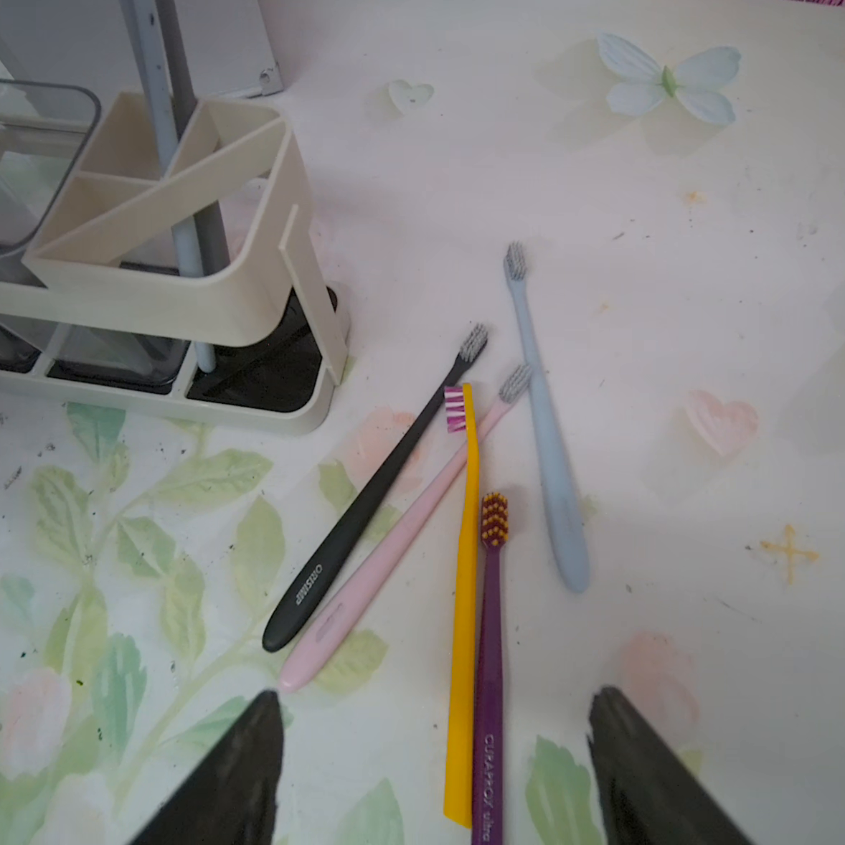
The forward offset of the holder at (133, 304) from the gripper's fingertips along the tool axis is 10.4 centimeters.
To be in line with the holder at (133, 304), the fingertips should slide 10.6 centimeters to the left.
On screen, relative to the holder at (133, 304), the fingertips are lower.
